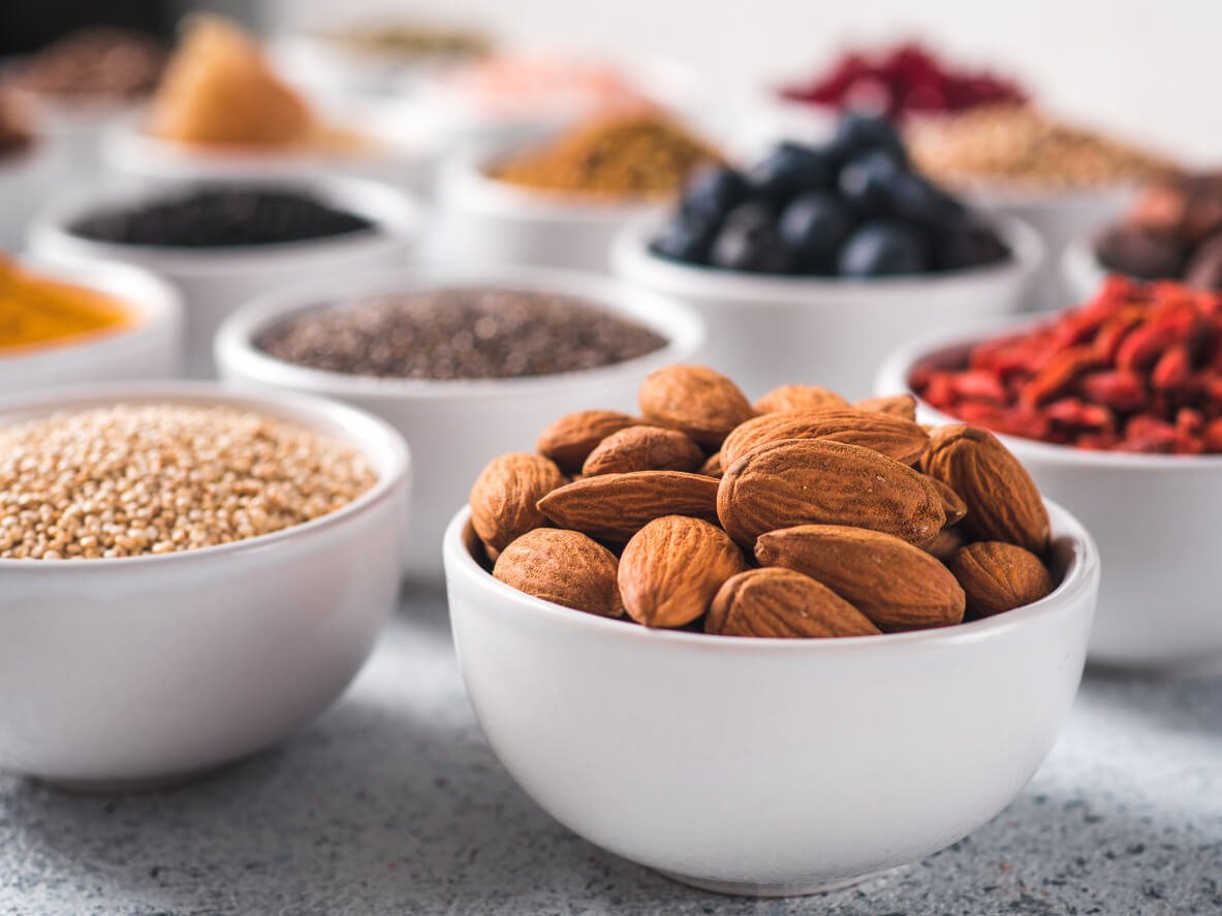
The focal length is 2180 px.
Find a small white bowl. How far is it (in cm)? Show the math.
Position in the image: (768, 729)
Edge pixels: (479, 720), (1056, 729)
Apparent span = sqrt((1056 - 479)^2 + (729 - 720)^2) = 577 px
Physical span ≈ 6.1 cm
Distance from the camera = focal length * physical span / apparent span = 2180 * 6.1 / 577 = 23.0 cm
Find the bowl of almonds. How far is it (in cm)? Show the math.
Position in the image: (768, 629)
Edge pixels: (449, 605), (1081, 654)
Apparent span = sqrt((1081 - 449)^2 + (654 - 605)^2) = 634 px
Physical span ≈ 6.8 cm
Distance from the camera = focal length * physical span / apparent span = 2180 * 6.8 / 634 = 23.4 cm
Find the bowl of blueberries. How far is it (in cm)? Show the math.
Position in the image: (828, 260)
Edge pixels: (616, 264), (1041, 253)
Apparent span = sqrt((1041 - 616)^2 + (264 - 253)^2) = 425 px
Physical span ≈ 7.4 cm
Distance from the camera = focal length * physical span / apparent span = 2180 * 7.4 / 425 = 38.0 cm
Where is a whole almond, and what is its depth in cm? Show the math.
Position in the image: (825, 493)
Edge pixels: (720, 485), (940, 497)
Apparent span = sqrt((940 - 720)^2 + (497 - 485)^2) = 220 px
Physical span ≈ 2.5 cm
Distance from the camera = focal length * physical span / apparent span = 2180 * 2.5 / 220 = 24.8 cm
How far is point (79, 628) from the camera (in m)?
0.25
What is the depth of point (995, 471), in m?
0.25
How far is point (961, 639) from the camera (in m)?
0.23
